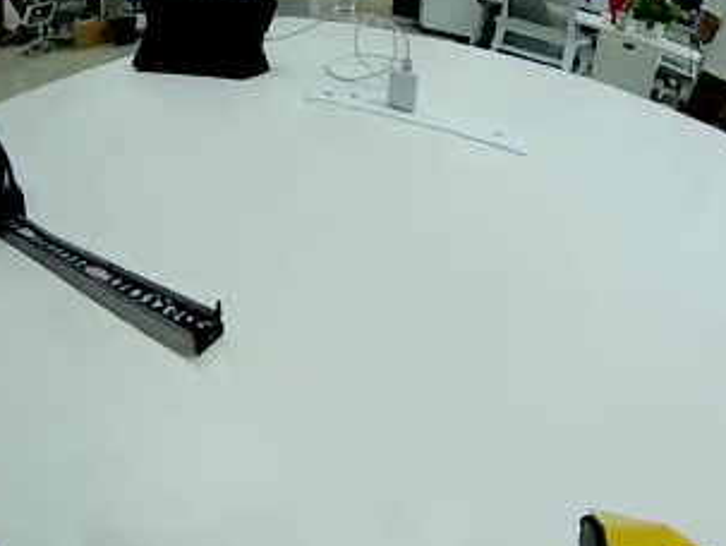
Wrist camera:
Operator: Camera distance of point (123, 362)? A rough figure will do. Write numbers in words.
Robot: Twenty-six centimetres
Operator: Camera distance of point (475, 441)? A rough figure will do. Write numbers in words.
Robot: Twenty-five centimetres
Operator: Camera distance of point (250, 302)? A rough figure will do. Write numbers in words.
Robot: Thirty-two centimetres
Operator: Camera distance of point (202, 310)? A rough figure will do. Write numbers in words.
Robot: Twenty-eight centimetres
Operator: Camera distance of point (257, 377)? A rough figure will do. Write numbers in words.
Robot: Twenty-seven centimetres
